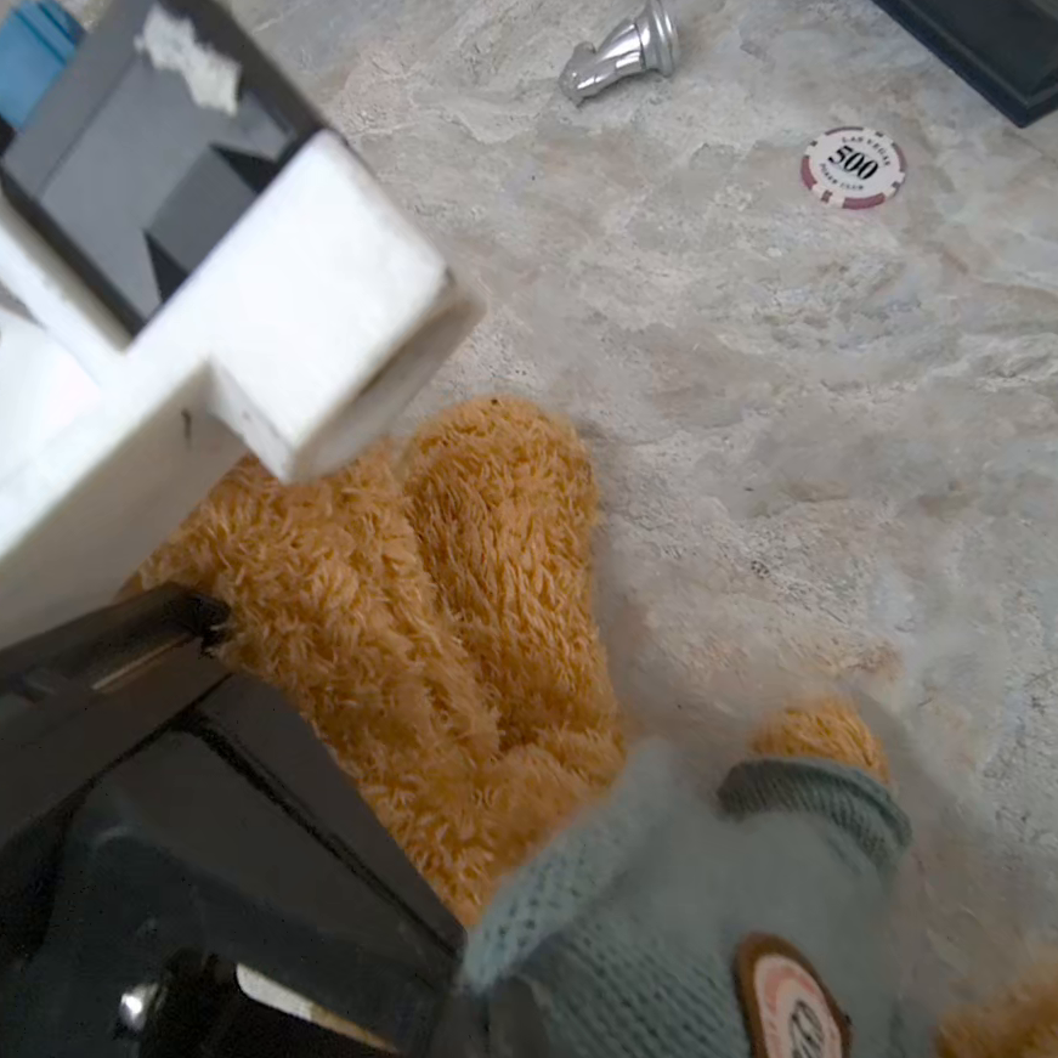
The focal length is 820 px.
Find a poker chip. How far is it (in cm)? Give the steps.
Pixel: (855, 169)
Edges: (801, 167), (905, 167)
Apparent size = 905 − 801 = 104 px
True size ≈ 4.1 cm
Distance from the camera = focal length × true size / apparent size = 820 × 4.1 / 104 = 32.3 cm
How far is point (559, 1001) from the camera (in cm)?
9.5
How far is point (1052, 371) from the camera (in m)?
0.296
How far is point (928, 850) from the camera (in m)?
0.242
